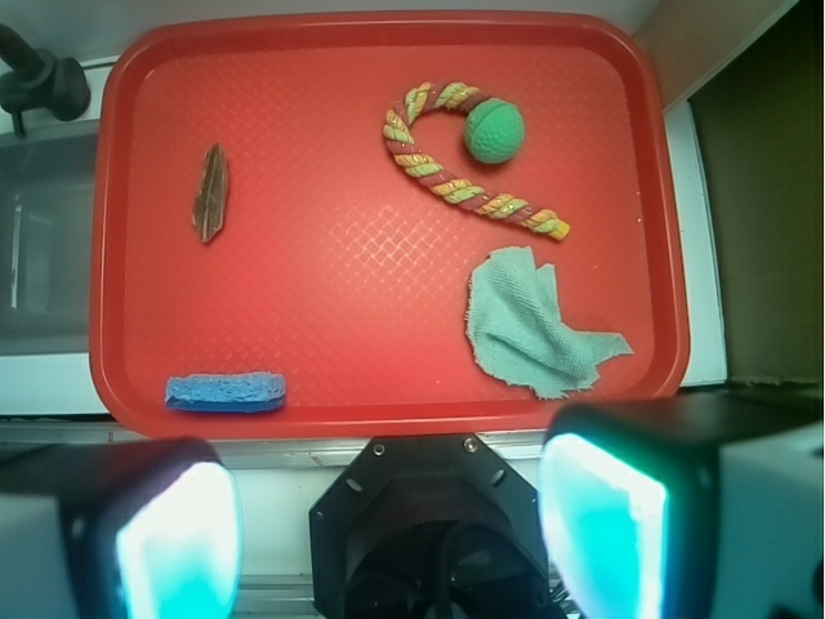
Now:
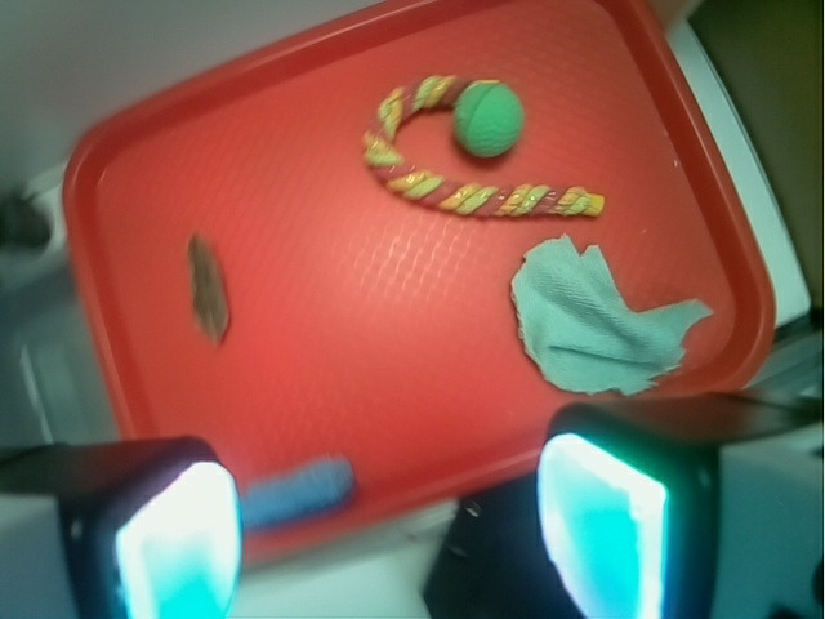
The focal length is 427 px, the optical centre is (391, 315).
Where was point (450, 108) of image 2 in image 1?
[466, 114]
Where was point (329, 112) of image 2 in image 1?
[366, 84]
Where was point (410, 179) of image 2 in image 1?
[414, 159]
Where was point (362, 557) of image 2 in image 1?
[269, 469]
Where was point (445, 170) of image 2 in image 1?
[446, 162]
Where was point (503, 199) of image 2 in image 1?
[486, 199]
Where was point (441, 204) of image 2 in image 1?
[434, 188]
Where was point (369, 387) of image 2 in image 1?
[323, 322]
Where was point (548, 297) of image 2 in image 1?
[499, 292]
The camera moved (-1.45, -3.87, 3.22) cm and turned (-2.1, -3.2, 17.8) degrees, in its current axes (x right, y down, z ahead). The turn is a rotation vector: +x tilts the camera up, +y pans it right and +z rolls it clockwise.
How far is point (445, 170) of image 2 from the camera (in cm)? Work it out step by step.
In image 1: (446, 162)
Lens distortion: small
With the camera's turn undone = (446, 162) rotated by (2.1, 3.2, -17.8) degrees = (418, 130)
Parallax in y = 130 - 170 = -40 px
Pixels from centre = 130 - 315 = -185 px
Depth = (focal length · move down - pixels from centre · move ahead) / parallax = (427 · (-3.87) - (-185) · 3.22) / (-40) = (-1652.49 - (-595.7)) / (-40) = -1056.79 / (-40) = 26.4 cm
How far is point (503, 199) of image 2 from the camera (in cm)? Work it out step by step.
In image 1: (486, 199)
Lens distortion: small
With the camera's turn undone = (486, 199) rotated by (2.1, 3.2, -17.8) degrees = (469, 153)
Parallax in y = 153 - 199 = -46 px
Pixels from centre = 153 - 315 = -162 px
Depth = (focal length · move down - pixels from centre · move ahead) / parallax = (427 · (-3.87) - (-162) · 3.22) / (-46) = (-1652.49 - (-521.64)) / (-46) = -1130.85 / (-46) = 24.6 cm
